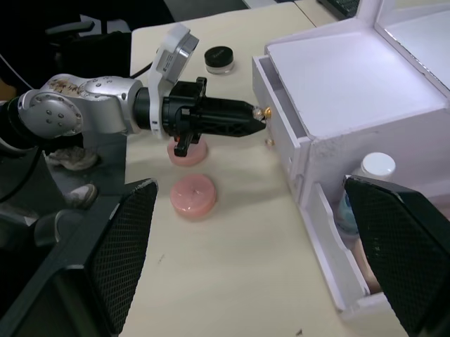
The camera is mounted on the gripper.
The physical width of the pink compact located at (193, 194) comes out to 0.052 metres.
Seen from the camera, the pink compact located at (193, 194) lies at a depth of 0.326 metres.
